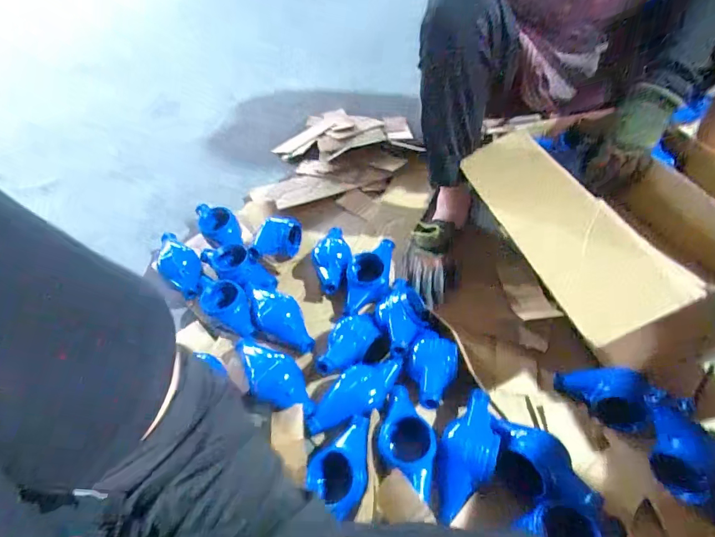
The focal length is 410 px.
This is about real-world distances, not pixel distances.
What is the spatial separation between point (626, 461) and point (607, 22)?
2.455 feet

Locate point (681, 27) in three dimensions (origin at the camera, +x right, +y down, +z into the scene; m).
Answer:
(0.575, -0.427, 0.725)

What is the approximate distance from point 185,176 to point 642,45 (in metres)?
1.207

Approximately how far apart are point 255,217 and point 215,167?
0.943 feet

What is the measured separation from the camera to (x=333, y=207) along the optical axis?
3.566ft

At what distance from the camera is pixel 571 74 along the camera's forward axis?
2.662 feet

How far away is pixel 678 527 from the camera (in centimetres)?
55.9

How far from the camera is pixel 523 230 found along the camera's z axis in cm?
68.7

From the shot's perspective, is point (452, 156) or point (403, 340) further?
point (452, 156)

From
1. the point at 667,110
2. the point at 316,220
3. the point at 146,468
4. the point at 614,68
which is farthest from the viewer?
the point at 316,220

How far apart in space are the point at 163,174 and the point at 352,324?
37.54 inches

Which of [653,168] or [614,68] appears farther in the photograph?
[614,68]

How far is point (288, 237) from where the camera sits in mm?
948

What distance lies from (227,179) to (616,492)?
3.800 feet

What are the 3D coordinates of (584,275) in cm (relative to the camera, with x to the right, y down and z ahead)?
(33.8, 1.1, 60.8)

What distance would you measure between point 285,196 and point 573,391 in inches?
31.35

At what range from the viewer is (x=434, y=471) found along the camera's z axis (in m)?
0.577

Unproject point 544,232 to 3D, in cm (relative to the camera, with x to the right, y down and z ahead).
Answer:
(30.8, -5.8, 67.1)

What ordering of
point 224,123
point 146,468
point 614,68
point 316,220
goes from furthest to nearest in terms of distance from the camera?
point 224,123, point 316,220, point 614,68, point 146,468

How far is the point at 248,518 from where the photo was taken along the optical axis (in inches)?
9.56

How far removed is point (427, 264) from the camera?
0.844 meters

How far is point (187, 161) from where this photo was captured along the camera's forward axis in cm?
138.1

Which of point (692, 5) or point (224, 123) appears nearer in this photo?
point (692, 5)
